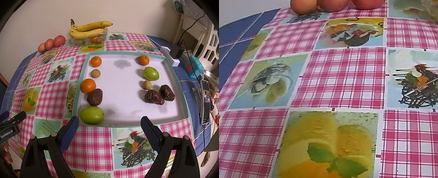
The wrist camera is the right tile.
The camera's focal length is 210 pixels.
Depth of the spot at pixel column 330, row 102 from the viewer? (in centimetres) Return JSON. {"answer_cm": 26.3}
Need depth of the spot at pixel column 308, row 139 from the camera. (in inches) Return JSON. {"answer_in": 9.1}
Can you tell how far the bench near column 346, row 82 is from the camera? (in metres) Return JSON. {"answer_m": 0.284}
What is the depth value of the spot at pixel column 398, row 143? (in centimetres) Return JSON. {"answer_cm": 20.2}
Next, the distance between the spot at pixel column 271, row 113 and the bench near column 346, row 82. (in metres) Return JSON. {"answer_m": 0.110}
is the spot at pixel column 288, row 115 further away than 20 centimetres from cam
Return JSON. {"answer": true}
